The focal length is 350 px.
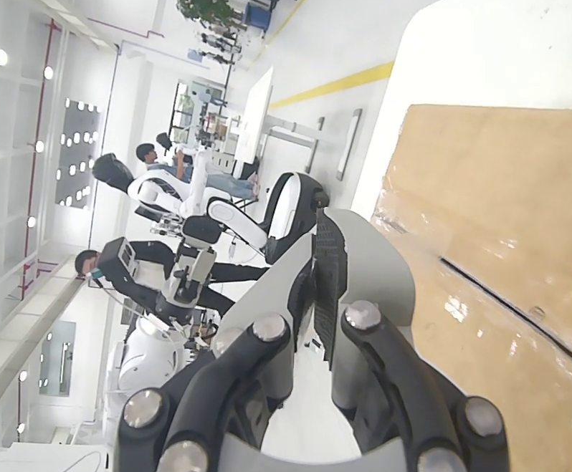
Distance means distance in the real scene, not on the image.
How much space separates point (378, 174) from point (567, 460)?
59.5 centimetres

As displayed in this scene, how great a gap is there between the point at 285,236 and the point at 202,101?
17.090 ft

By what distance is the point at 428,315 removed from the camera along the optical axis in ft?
0.859

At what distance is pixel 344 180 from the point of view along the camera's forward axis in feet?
7.393

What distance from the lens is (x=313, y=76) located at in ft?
10.529

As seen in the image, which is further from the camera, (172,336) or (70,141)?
(70,141)

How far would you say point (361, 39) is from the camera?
235.1 centimetres

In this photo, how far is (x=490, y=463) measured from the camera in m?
0.059

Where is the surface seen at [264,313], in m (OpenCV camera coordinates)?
(-0.007, 0.021, 0.095)

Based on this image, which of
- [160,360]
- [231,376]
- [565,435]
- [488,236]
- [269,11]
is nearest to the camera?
[231,376]

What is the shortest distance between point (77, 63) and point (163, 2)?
1957 millimetres

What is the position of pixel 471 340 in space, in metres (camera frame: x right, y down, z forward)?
(0.123, 0.071, 0.217)

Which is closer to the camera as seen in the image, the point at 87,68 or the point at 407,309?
the point at 407,309

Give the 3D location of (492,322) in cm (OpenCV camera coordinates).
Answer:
(13.0, 5.6, 20.3)

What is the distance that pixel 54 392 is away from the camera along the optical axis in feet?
20.736

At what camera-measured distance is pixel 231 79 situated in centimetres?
641.3

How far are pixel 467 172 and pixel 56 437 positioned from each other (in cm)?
808.0

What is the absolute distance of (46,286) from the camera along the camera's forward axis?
6.781 m

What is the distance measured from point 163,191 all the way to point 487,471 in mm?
2155

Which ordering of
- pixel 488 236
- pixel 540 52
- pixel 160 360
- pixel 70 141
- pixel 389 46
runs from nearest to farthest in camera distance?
pixel 488 236 < pixel 540 52 < pixel 160 360 < pixel 389 46 < pixel 70 141

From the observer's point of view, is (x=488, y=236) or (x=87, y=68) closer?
(x=488, y=236)

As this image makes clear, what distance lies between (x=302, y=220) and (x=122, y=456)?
223.1cm

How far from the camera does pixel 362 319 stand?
84 mm
